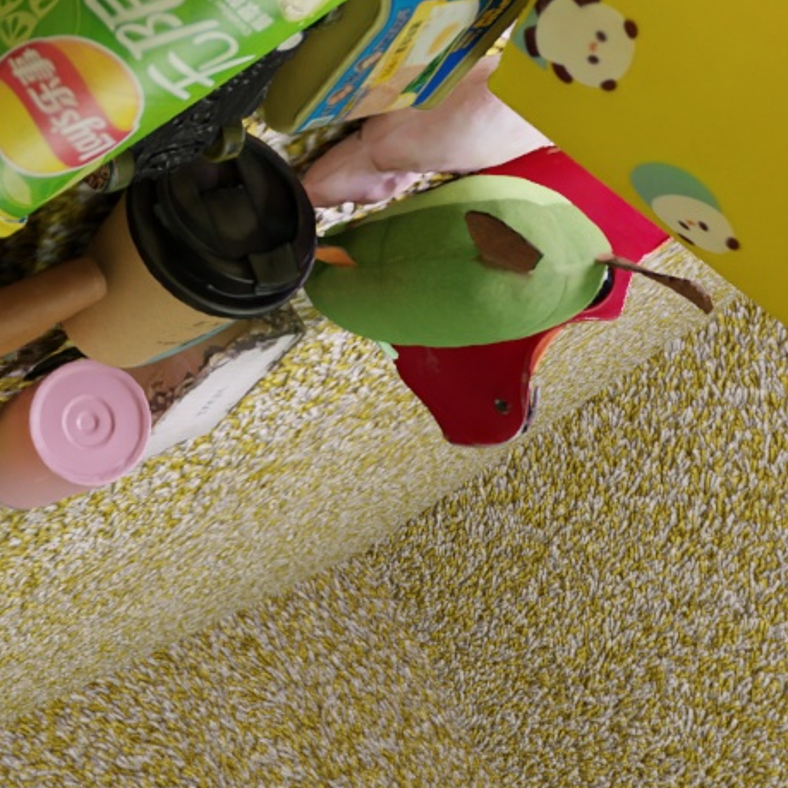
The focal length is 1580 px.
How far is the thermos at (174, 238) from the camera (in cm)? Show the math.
Opposite edges: (63, 324), (315, 217)
Real size across the view ≈ 12.7 cm
Size in the image = √((315 − 63)² + (324 − 217)²) = 274 px
Depth = focal length × real size / size in the image = 1580 × 12.7 / 274 = 73.2 cm
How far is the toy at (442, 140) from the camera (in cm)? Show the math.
Opposite edges: (315, 206), (506, 106)
Real size across the view ≈ 11.3 cm
Size in the image = √((506 − 315)² + (206 − 106)²) = 216 px
Depth = focal length × real size / size in the image = 1580 × 11.3 / 216 = 82.7 cm
